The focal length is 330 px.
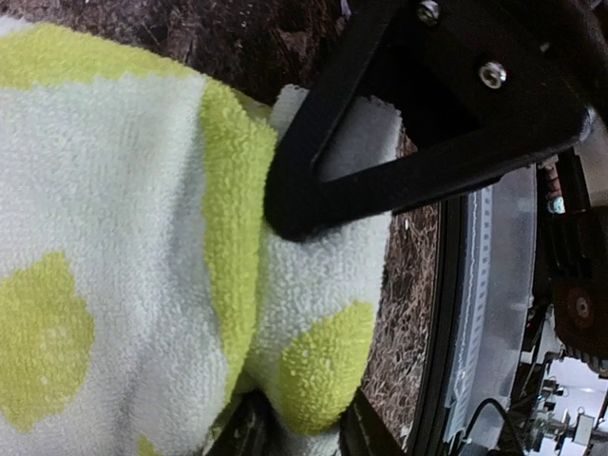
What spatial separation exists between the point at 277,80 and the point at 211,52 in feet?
0.089

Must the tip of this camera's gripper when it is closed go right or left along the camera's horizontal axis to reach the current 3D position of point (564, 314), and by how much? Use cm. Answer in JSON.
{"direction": "right", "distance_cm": 9.7}

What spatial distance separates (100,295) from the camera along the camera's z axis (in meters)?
0.063

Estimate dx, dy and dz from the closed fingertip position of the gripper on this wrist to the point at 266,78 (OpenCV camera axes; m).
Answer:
(-0.013, -0.106, 0.012)

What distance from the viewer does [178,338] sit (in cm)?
6.7

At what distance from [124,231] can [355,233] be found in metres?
0.053

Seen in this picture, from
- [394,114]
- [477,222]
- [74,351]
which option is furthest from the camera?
[477,222]

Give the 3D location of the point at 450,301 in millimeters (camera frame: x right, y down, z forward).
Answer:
(114, 53, 218)

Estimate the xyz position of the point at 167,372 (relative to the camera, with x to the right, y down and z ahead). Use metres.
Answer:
(-0.029, 0.033, 0.066)

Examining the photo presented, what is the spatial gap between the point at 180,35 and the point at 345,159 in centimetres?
6.3

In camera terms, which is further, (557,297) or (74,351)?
(557,297)

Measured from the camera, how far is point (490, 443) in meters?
0.477

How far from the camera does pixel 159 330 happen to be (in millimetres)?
68

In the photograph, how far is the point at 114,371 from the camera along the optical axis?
6.5 centimetres

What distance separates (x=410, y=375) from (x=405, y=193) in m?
0.163

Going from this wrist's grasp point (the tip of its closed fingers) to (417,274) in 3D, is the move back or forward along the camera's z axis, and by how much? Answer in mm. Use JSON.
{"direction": "forward", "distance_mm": 87}

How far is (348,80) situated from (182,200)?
0.048 m

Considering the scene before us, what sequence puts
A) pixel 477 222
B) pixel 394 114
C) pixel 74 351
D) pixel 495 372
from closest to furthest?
1. pixel 74 351
2. pixel 394 114
3. pixel 477 222
4. pixel 495 372

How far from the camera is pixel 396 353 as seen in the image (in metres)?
0.169

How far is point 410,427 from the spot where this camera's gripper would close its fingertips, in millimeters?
157

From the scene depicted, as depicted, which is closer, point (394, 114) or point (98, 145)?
point (98, 145)

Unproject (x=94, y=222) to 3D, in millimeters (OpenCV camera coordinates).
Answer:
(-44, -1, 62)

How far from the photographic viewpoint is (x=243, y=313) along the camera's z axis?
0.231ft

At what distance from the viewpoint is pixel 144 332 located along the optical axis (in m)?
0.068

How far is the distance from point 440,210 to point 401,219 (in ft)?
0.172

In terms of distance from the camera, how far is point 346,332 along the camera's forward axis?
73 mm

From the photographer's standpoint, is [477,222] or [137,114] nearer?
[137,114]
